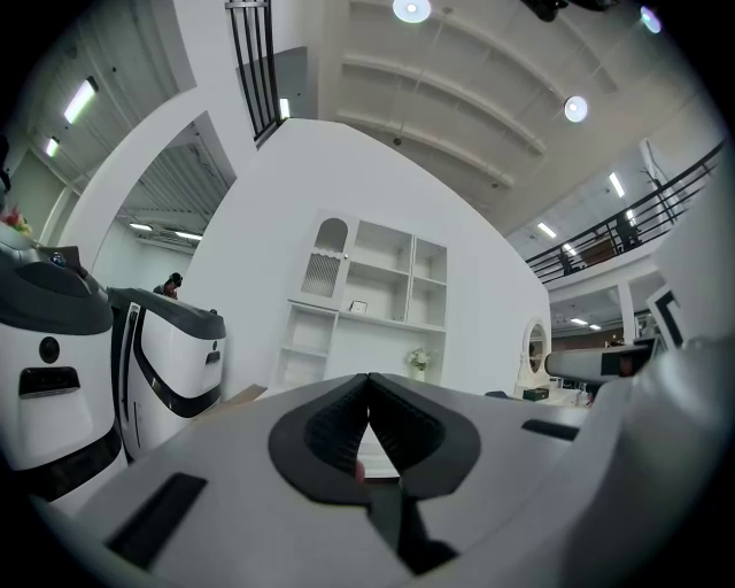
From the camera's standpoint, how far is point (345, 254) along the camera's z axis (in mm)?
1021

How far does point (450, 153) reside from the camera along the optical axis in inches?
115.08

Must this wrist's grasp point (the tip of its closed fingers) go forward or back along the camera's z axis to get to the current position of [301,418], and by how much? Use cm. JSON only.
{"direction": "back", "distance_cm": 5.2}

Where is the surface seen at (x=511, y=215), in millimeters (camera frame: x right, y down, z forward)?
(3363, -1798, 3148)

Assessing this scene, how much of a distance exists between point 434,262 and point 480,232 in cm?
91.1

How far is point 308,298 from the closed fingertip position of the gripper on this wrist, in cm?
87.6

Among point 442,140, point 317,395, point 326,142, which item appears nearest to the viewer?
point 317,395

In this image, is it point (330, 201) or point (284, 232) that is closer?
point (284, 232)

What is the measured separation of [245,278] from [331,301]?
72.1 centimetres

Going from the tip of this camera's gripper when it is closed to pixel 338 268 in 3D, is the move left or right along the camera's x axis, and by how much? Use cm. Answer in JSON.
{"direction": "left", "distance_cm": 17.6}

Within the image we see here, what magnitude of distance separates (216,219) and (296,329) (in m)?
1.213

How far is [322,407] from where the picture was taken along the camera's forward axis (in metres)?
0.067

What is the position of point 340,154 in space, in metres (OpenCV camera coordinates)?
(-0.288, -1.506, 1.586)

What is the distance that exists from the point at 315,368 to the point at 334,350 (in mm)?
175

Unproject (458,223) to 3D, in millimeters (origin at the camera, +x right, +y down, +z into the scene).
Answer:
(974, -735, 1645)

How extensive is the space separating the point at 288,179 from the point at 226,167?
0.651 metres

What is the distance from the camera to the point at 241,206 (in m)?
1.231

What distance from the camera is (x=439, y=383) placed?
968mm

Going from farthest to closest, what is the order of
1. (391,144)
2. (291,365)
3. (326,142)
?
(391,144) > (326,142) > (291,365)

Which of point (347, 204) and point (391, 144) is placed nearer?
point (347, 204)

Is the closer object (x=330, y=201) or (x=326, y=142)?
(x=330, y=201)

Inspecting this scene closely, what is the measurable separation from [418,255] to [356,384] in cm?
141.4

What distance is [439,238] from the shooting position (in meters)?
1.525

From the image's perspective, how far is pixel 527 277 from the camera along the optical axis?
1.723 m

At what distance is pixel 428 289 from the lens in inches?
50.04

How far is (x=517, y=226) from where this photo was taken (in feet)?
9.784

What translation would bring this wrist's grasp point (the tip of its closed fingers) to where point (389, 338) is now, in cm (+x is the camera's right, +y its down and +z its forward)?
(15.6, 27.5, 110.0)
